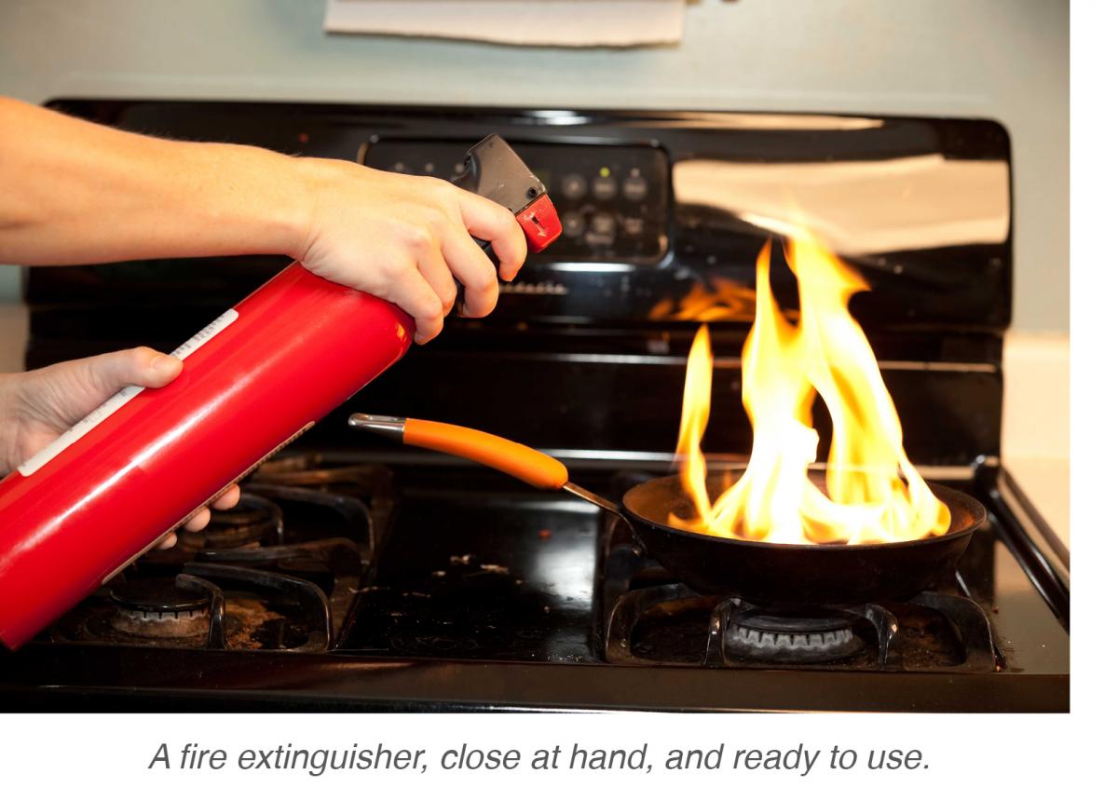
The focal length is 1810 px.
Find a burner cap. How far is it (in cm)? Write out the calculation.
Position in the image: (793, 636)
Edge pixels: (726, 634), (861, 638)
Size in pixels = sqrt((861 - 726)^2 + (638 - 634)^2) = 135 px
Actual size ≈ 8.9 cm
Distance = focal length * actual size / size in pixels = 1810 * 8.9 / 135 = 119.3 cm
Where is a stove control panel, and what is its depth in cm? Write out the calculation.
Position in the image: (576, 186)
Edge pixels: (370, 140), (667, 218)
Size in pixels = sqrt((667 - 370)^2 + (218 - 140)^2) = 307 px
Actual size ≈ 24.6 cm
Distance = focal length * actual size / size in pixels = 1810 * 24.6 / 307 = 145.0 cm
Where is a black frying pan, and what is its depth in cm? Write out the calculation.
Position in the image: (721, 553)
Edge pixels: (350, 424), (932, 580)
Size in pixels = sqrt((932 - 350)^2 + (580 - 424)^2) = 603 px
Actual size ≈ 38.6 cm
Distance = focal length * actual size / size in pixels = 1810 * 38.6 / 603 = 115.9 cm
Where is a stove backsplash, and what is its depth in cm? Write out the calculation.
Position in the image: (630, 268)
Edge pixels: (33, 275), (1005, 268)
Size in pixels = sqrt((1005 - 33)^2 + (275 - 268)^2) = 972 px
Actual size ≈ 77.9 cm
Distance = focal length * actual size / size in pixels = 1810 * 77.9 / 972 = 145.1 cm
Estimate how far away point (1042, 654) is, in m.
1.172
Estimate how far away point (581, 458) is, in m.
1.492
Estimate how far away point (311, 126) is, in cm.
145.1
